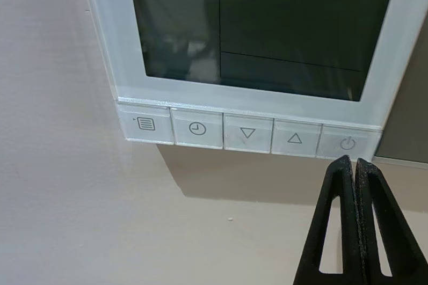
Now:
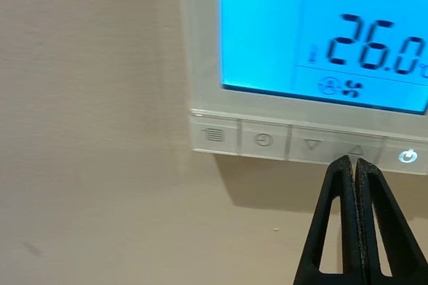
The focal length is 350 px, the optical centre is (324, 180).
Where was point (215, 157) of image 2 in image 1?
[157, 147]
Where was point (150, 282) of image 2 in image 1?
[108, 275]
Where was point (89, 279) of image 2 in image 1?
[44, 273]
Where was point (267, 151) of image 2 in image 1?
[203, 139]
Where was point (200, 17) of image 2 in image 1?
[112, 1]
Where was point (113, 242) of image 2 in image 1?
[64, 235]
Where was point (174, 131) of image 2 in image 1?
[112, 121]
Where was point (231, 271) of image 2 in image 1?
[190, 262]
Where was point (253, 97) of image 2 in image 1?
[180, 85]
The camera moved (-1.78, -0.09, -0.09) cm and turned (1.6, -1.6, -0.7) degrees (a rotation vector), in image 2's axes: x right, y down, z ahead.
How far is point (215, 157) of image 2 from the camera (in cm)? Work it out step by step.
Same point in image 1: (157, 147)
Lens distortion: small
Without the rotation = (157, 147) rotated by (-1.6, 1.6, 0.7) degrees = (170, 155)
Disparity in x = 170 - 215 = -45 px
Pixels from centre = 170 - 324 = -154 px
Depth = (focal length * move right - pixels from centre * move ahead) / disparity = (350 * (-1.78) - (-154) * (-0.09)) / (-45) = (-623 - 13.86) / (-45) = -636.86 / (-45) = 14.2 cm
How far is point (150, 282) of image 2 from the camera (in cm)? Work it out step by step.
Same point in image 1: (108, 275)
Lens distortion: small
Without the rotation = (108, 275) rotated by (-1.6, 1.6, 0.7) degrees = (118, 281)
Disparity in x = 118 - 150 = -32 px
Pixels from centre = 118 - 324 = -206 px
Depth = (focal length * move right - pixels from centre * move ahead) / disparity = (350 * (-1.78) - (-206) * (-0.09)) / (-32) = (-623 - 18.54) / (-32) = -641.54 / (-32) = 20.0 cm
